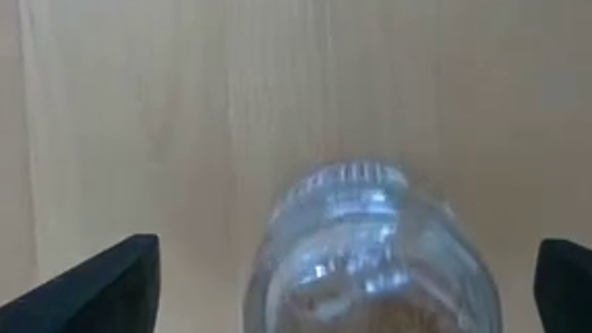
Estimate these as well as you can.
What is the distance between the spot at pixel <67, 226> and the spot at pixel <456, 329>, measured point to point? [centimetres] Reply in plain English.
It's about 9.6 cm.
Pick the nearer of the spot at pixel <520, 125> and the spot at pixel <456, 329>. Reply in plain English.
Should be the spot at pixel <456, 329>.
need distance the spot at pixel <435, 7> to the spot at pixel <323, 164>
[centimetres] Reply in plain English.
About 4.2 cm.
